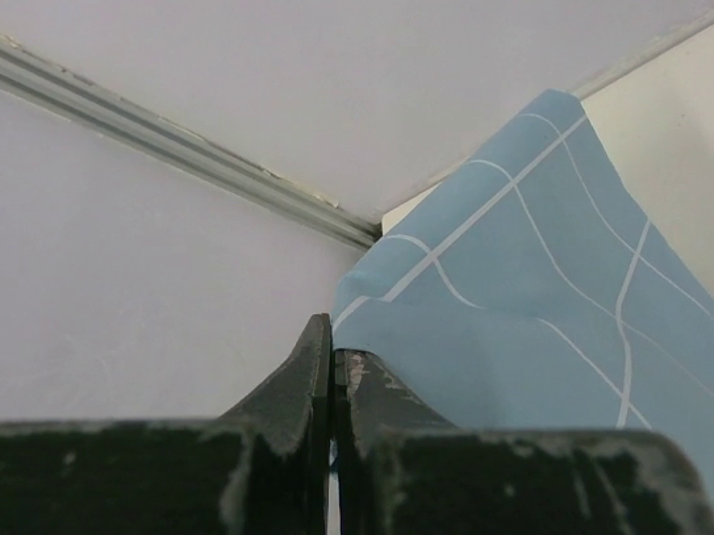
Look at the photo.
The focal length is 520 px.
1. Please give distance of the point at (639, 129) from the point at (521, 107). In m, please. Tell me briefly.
From the point at (639, 129) to the point at (521, 107) it is 0.125 m.
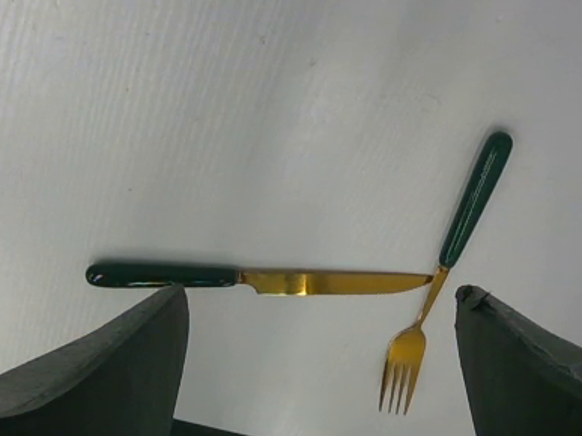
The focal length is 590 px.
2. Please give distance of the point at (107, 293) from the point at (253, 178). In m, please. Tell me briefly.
From the point at (107, 293) to the point at (253, 178) it is 0.112 m.
